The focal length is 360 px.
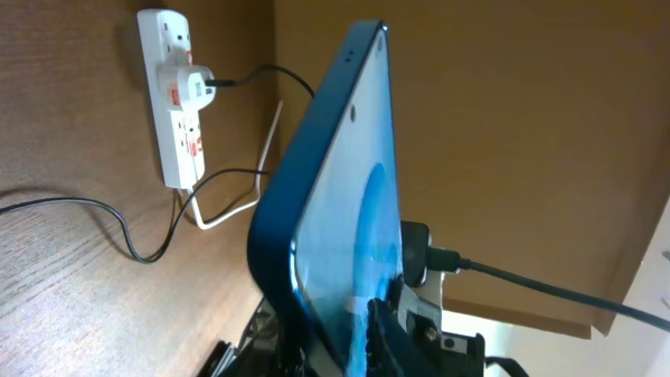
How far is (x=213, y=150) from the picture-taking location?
57.2 cm

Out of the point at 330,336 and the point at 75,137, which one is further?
the point at 75,137

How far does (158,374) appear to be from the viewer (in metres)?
0.49

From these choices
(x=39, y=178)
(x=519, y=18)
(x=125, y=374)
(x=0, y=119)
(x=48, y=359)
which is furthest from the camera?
(x=519, y=18)

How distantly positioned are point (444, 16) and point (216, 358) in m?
0.75

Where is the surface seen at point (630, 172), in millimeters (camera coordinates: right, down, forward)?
(564, -30, 676)

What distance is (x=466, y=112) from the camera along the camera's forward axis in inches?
28.42

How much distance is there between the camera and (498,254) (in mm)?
823

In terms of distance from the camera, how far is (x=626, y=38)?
60.2 cm

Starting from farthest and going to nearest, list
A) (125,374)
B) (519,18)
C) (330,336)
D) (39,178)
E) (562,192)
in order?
(562,192) → (519,18) → (125,374) → (39,178) → (330,336)

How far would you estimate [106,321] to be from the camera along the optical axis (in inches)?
15.34

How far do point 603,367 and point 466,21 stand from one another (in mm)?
3170

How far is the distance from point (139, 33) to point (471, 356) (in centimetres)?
43.7

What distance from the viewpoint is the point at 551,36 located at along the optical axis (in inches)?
24.81

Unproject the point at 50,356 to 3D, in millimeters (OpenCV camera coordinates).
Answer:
(-258, 152, 328)

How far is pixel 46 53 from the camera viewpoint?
0.985 ft

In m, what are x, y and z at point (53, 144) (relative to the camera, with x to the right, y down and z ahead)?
(-0.241, -0.037, 0.312)

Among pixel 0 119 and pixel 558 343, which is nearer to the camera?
pixel 0 119

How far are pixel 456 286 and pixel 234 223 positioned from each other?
56.8cm

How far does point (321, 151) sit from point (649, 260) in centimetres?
310.0

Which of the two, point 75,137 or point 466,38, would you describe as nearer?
point 75,137

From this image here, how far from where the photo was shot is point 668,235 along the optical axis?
2.24 m

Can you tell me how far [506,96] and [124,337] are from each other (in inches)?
28.43
